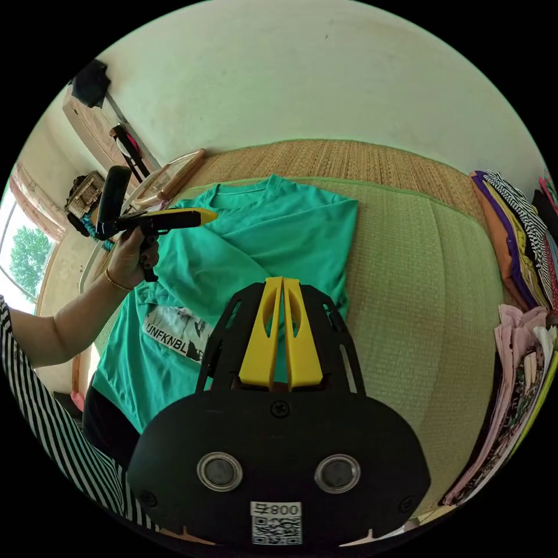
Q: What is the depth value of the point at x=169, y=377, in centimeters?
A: Approx. 22.1 cm
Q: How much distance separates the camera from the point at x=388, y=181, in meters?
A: Approx. 0.293 m
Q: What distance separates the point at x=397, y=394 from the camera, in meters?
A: Approx. 0.150 m
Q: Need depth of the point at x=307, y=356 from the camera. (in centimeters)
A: Approx. 6.7 cm
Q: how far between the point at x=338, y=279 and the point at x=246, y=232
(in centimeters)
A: Approx. 19.2 cm
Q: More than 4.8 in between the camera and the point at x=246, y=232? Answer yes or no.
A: Yes
